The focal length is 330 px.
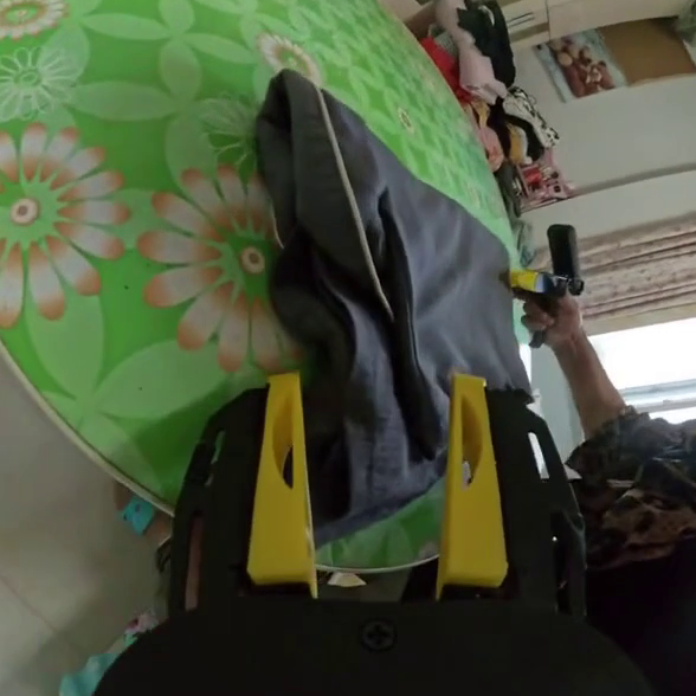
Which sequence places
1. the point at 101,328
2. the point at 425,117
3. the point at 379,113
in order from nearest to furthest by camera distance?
the point at 101,328, the point at 379,113, the point at 425,117

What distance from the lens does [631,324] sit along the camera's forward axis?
5.313 ft

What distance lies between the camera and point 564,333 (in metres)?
0.461

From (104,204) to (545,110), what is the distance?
2403 mm

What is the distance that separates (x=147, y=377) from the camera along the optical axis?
5.04 inches

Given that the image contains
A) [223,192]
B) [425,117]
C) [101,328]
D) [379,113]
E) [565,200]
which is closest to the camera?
[101,328]

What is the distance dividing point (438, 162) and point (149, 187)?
46.1 cm

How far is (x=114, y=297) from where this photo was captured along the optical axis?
122 millimetres

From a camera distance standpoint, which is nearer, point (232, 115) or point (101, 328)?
point (101, 328)

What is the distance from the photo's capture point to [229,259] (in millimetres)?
170

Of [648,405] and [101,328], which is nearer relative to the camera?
[101,328]

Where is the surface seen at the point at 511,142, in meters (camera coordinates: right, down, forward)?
(0.819, -1.075, 1.414)

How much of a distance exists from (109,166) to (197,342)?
99 millimetres

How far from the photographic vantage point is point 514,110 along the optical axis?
1311 millimetres

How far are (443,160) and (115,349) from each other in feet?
1.804

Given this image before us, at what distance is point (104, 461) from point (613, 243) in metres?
2.217

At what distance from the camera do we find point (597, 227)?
1.600 m

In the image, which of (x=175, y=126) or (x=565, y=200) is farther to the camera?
(x=565, y=200)

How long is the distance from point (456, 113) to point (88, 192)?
0.883 metres

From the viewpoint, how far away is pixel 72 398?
0.103m

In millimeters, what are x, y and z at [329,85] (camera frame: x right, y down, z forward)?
(-21, -264, 278)

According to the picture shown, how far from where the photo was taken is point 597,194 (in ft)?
5.040

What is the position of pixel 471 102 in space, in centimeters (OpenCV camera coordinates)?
(57.7, -120.9, 131.2)
